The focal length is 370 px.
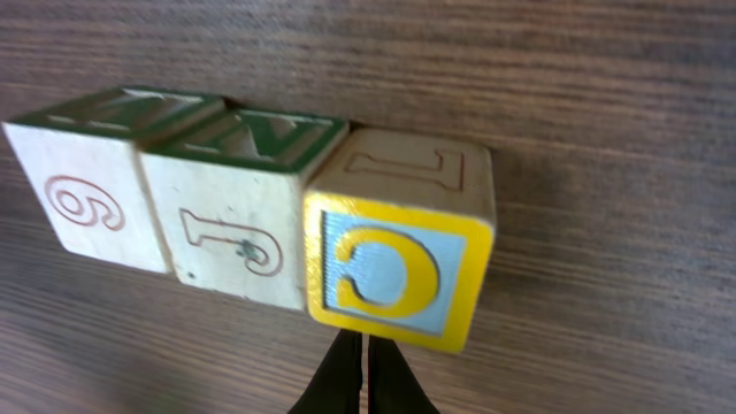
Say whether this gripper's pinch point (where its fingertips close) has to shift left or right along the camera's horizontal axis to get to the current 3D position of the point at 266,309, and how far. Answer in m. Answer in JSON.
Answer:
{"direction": "left", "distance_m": 0.032}

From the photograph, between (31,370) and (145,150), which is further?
(31,370)

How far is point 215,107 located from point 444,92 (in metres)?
0.049

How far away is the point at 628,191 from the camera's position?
0.074 metres

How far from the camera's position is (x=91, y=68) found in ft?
0.299

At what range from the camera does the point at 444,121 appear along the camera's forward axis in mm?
76

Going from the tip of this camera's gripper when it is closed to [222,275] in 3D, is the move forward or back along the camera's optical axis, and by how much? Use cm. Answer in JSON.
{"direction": "back", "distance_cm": 2.2}

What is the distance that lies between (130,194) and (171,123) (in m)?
0.015

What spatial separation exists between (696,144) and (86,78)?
134 millimetres

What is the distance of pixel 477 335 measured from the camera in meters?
0.104

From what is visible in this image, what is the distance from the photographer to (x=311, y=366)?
13.1 centimetres

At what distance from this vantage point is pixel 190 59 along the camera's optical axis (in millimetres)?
83

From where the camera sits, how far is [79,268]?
0.449 ft

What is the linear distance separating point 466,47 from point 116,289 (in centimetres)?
14.4

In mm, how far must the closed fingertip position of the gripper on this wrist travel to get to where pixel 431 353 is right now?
29

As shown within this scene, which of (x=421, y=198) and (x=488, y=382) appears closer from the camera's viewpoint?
(x=421, y=198)

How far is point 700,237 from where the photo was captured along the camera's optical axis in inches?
2.96

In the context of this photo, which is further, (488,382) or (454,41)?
(488,382)

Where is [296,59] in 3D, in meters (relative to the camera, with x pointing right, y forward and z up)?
(-0.014, 0.077, 0.031)

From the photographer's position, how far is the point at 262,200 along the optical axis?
6.1cm

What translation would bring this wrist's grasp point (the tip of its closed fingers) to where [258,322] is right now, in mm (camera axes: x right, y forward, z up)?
(-36, 31, -5)

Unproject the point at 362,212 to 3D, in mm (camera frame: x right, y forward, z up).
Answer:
(0, 56, -1)

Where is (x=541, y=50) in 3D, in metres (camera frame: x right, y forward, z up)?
(0.031, 0.066, 0.028)

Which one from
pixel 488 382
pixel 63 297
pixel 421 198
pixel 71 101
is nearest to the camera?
pixel 421 198

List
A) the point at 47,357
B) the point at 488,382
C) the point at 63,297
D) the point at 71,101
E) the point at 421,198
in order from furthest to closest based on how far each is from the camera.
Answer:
the point at 47,357
the point at 63,297
the point at 488,382
the point at 71,101
the point at 421,198

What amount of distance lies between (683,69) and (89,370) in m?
0.243
